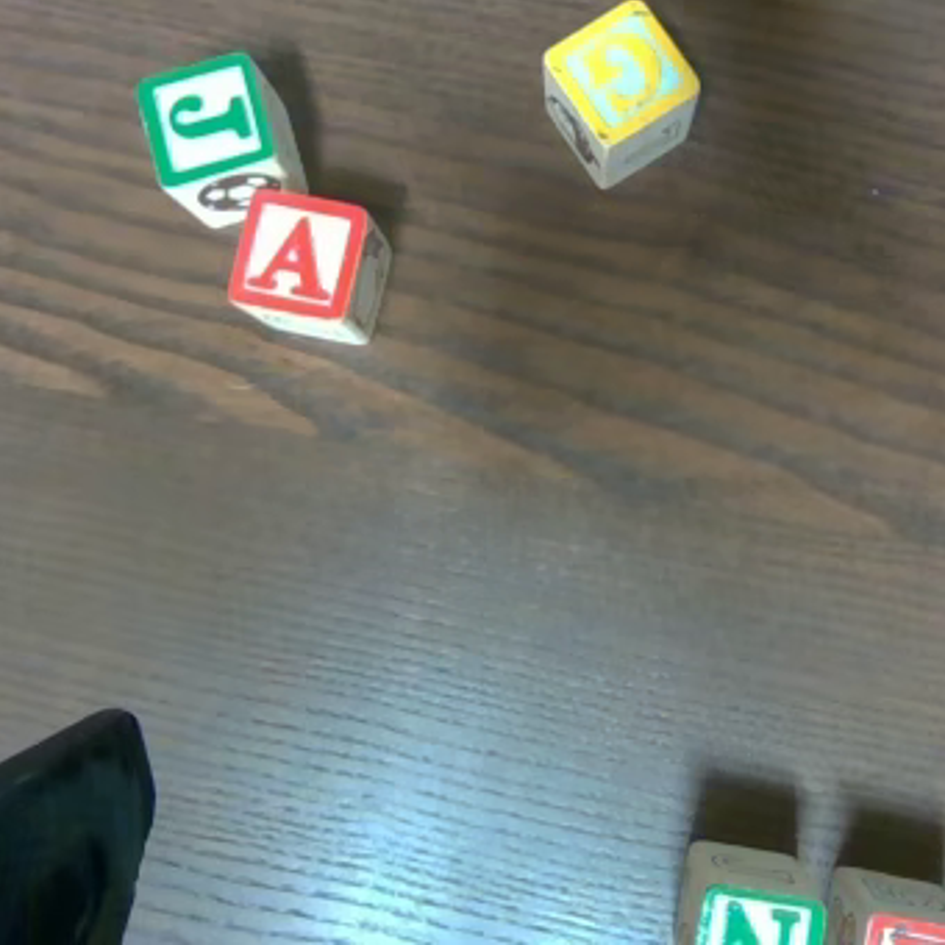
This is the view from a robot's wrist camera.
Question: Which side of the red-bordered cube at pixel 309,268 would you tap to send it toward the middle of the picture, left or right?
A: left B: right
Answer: A: left

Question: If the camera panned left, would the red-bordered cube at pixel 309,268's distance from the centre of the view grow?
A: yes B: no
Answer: B: no

